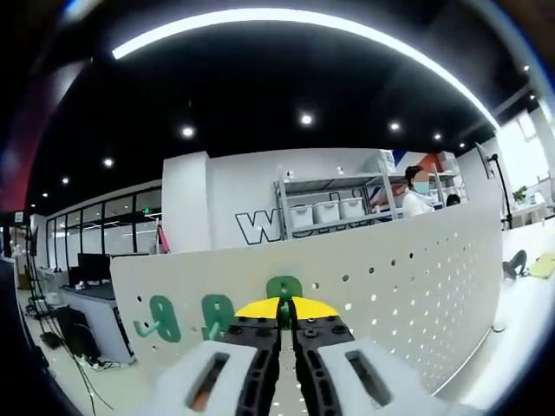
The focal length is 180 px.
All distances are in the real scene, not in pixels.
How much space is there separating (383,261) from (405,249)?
3.0cm

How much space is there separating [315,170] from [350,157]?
77.8 centimetres

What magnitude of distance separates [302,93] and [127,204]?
3842 millimetres

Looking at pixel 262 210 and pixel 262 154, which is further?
pixel 262 154

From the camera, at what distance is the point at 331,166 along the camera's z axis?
2932mm

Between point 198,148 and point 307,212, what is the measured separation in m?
2.06

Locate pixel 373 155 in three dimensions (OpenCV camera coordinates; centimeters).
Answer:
(145.8, -90.2, 258.6)

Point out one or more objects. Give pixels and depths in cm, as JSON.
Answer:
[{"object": "board stand shelves", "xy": [334, 184], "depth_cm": 250.5}, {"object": "green hook", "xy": [284, 289], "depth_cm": 12.3}]

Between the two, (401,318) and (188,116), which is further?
(188,116)

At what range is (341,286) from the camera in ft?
0.44

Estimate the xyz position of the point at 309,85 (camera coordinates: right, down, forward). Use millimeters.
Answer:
(359, -1690, 2011)

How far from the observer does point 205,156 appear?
2.44 m

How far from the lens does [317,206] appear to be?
7.007 ft

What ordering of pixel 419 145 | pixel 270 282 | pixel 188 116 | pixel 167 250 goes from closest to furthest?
pixel 270 282, pixel 167 250, pixel 188 116, pixel 419 145

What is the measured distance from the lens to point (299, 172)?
2840 mm

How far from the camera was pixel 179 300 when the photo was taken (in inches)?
4.62

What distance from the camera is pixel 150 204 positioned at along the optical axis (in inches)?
112.80

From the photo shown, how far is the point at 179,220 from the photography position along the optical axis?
85.64 inches
